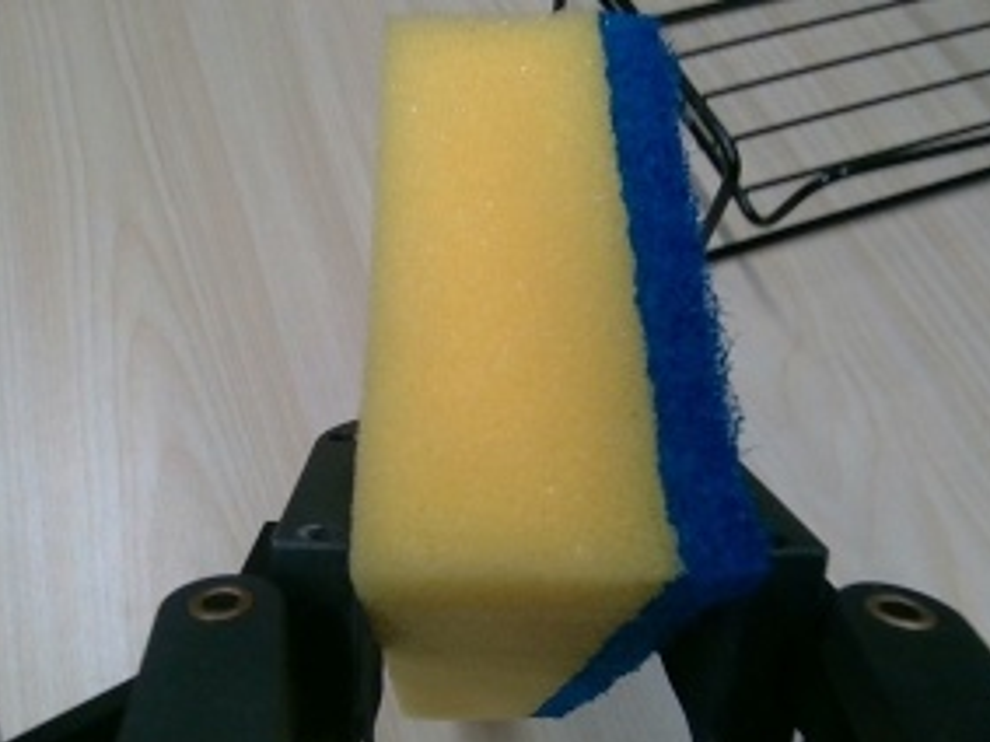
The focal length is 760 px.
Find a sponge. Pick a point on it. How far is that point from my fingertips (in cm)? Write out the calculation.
Where the fingertips would meet: at (496, 464), depth ≈ 11.2 cm
Sponge: at (557, 533), depth ≈ 6.0 cm
Ahead = object depth - fingertip depth = 6.0 - 11.2 = -5.2 cm
Right of the fingertips ≈ 0.1 cm
Down from the fingertips ≈ 0.3 cm
Total distance = √(ahead² + right² + down²) = √((-5.2)² + 0.1² + 0.3²) = 5.2 cm
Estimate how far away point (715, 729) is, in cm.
7.6
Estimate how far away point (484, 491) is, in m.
0.062
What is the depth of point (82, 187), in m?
0.250
